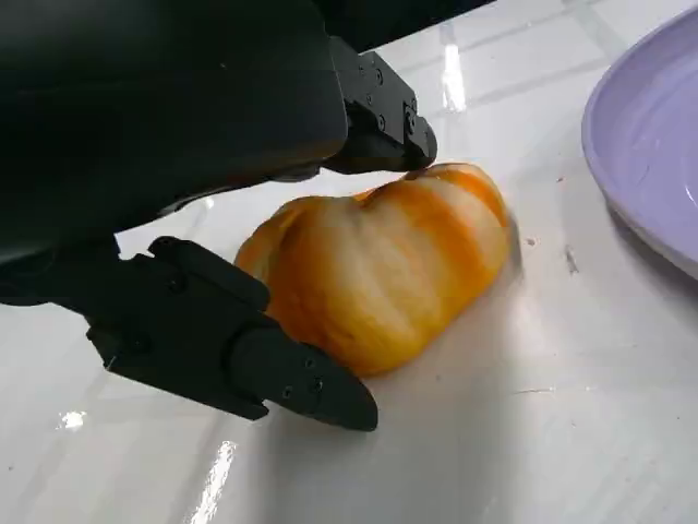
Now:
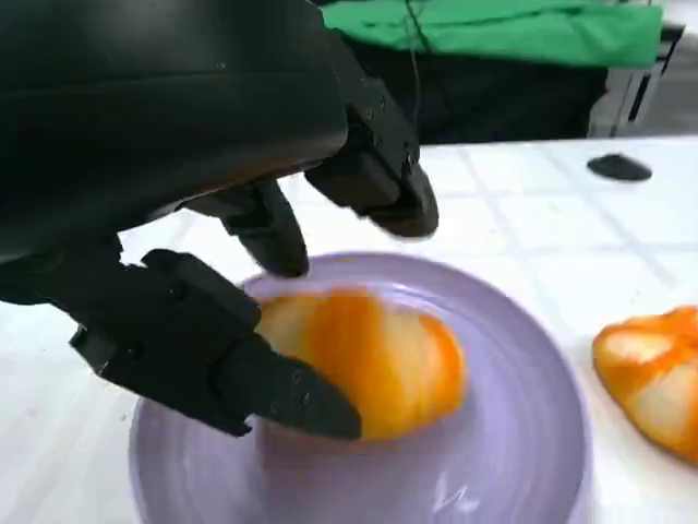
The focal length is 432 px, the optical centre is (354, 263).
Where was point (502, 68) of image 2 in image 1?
out of view
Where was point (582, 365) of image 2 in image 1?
out of view
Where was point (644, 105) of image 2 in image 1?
out of view
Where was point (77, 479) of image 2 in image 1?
[533, 329]
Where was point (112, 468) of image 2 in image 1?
[577, 312]
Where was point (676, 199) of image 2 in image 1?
out of view
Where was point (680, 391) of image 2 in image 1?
out of view
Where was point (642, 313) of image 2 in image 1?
out of view
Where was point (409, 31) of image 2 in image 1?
out of view
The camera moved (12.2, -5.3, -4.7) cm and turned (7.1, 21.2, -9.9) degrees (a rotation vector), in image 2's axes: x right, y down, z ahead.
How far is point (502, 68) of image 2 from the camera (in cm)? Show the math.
Same point in image 1: out of view, so can't triangulate
Depth by eye ≈ 60.5 cm
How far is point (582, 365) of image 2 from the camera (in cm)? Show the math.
Same point in image 1: out of view, so can't triangulate
Depth by eye ≈ 23.1 cm
